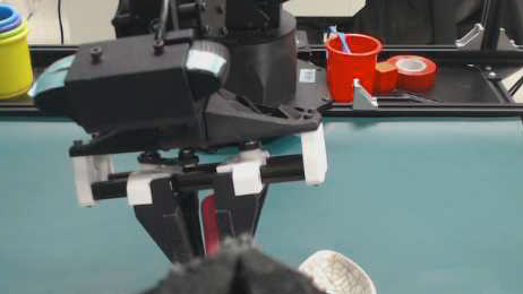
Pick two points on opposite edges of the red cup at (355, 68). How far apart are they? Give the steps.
Actual size: about 5.5 cm
Edges: (327, 68), (374, 68)
Size in the image = 374 - 327 = 47 px
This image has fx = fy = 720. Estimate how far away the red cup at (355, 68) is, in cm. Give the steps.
Depth = focal length * actual size / size in the image = 720 * 5.5 / 47 = 84.3 cm
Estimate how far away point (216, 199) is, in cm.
40.4
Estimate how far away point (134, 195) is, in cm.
40.5
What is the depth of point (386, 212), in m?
0.666
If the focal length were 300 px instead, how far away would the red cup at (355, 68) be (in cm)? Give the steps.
Depth = focal length * actual size / size in the image = 300 * 5.5 / 47 = 35.1 cm
